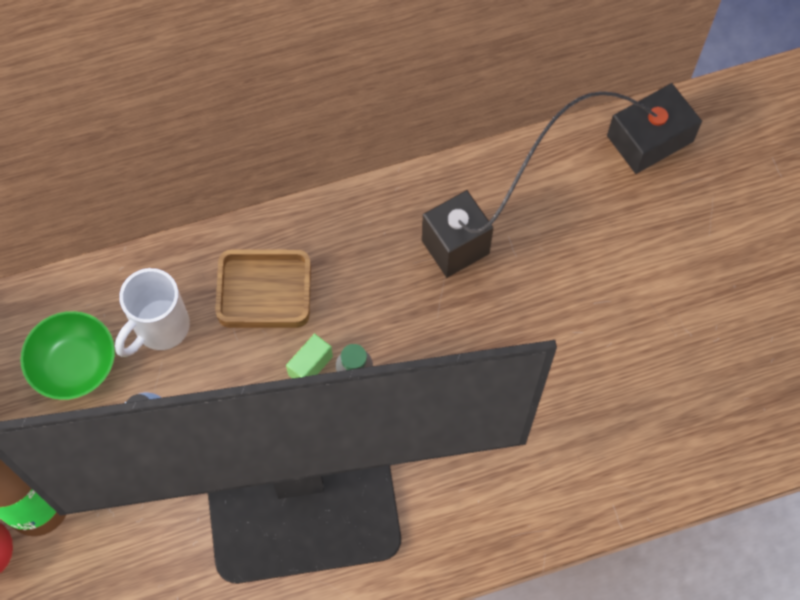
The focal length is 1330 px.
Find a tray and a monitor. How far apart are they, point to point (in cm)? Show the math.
Tray: at (263, 289), depth ~ 169.2 cm
Monitor: at (285, 453), depth ~ 137.2 cm
Gap across the image ~ 18.0 cm
Depth gap = 169.2 - 137.2 = 32.0 cm
Total distance = sqrt(gap across the image**2 + depth gap**2) = sqrt(18.0**2 + 32.0**2) = 36.7 cm
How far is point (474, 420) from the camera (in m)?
1.368
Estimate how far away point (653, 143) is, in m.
1.706
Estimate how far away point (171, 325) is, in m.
1.609
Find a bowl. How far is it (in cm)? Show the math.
Location: (67, 355)
Edge pixels: (34, 388), (100, 322)
Span in pixels = sqrt((100 - 34)**2 + (388 - 322)**2) = 93 px
Real span ~ 11.2 cm
Distance = focal length * real span / span in pixels = 1330 * 11.2 / 93 = 160.2 cm
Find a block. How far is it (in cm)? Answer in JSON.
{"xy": [310, 358], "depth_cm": 161.7}
